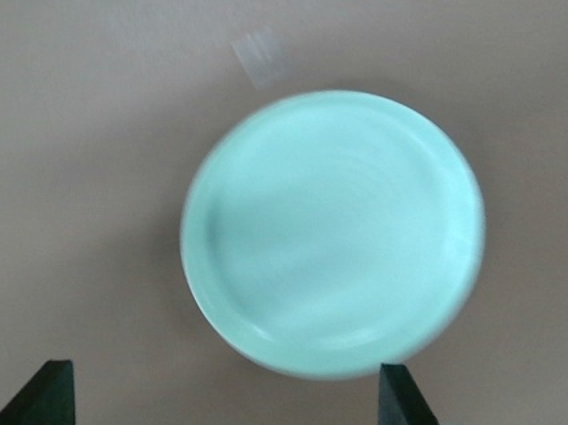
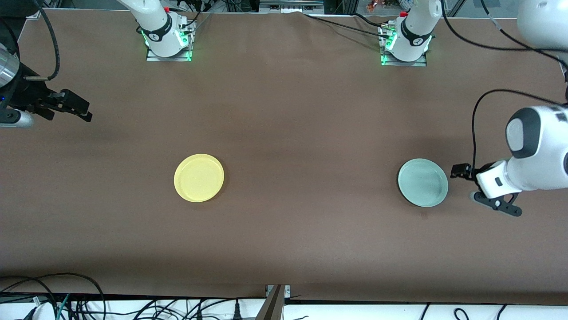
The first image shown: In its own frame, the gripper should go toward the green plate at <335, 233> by 5.6 centimeters to the right and 1.5 centimeters up.
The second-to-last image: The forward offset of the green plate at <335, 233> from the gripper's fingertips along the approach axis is 15.3 centimeters.
